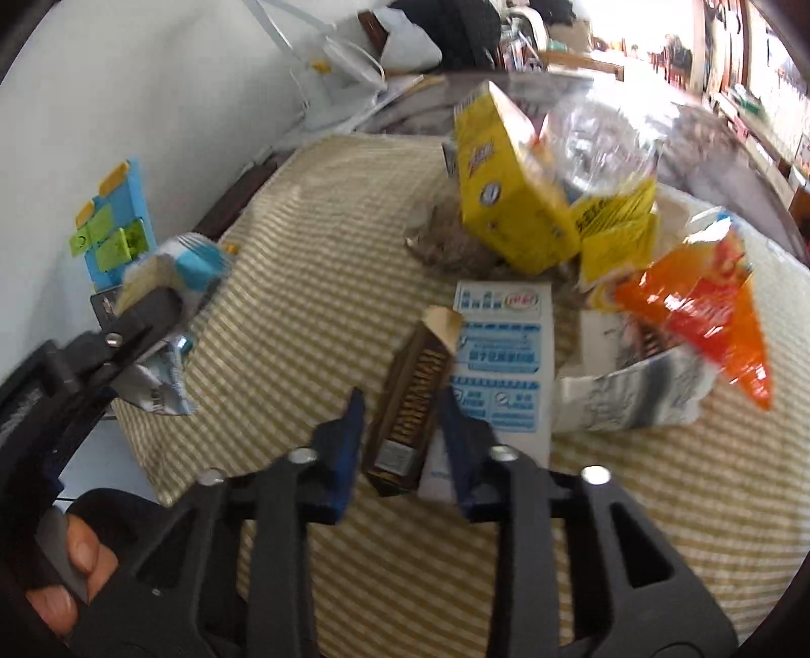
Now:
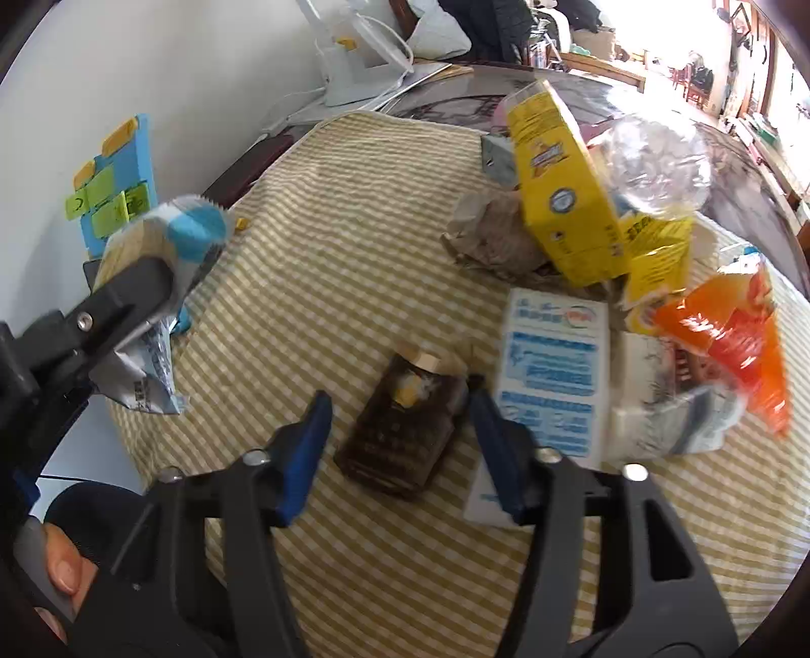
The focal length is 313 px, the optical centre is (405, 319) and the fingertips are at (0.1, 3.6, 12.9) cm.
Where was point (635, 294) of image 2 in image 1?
[593, 274]
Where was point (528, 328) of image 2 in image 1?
[469, 316]
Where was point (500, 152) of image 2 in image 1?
[455, 157]
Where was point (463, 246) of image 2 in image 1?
[423, 249]
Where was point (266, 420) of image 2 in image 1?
[259, 423]
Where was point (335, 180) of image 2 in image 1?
[315, 201]
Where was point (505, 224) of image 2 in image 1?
[454, 224]
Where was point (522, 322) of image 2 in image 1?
[463, 312]
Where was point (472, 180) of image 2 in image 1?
[439, 186]
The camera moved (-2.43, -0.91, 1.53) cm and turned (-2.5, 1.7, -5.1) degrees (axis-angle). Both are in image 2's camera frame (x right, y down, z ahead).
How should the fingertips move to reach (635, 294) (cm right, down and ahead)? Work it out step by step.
In image 1: (593, 274)
Lens distortion: too large to triangulate
Depth ≈ 13.6 cm
Right of the camera ≈ 12.5 cm
Down from the camera ≈ -1.4 cm
Offset = (right, down, depth) - fingertips = (12.5, -1.4, 13.6) - (0.1, 3.6, 12.9) = (12.4, -5.0, 0.7) cm
Between the fingers? no
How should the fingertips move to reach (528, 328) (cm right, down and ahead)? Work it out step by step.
In image 1: (469, 316)
Lens distortion: too large to triangulate
Depth ≈ 13.4 cm
Right of the camera ≈ 5.6 cm
Down from the camera ≈ 0.4 cm
Offset = (right, down, depth) - fingertips = (5.6, 0.4, 13.4) - (0.1, 3.6, 12.9) = (5.5, -3.2, 0.5) cm
Between the fingers? no
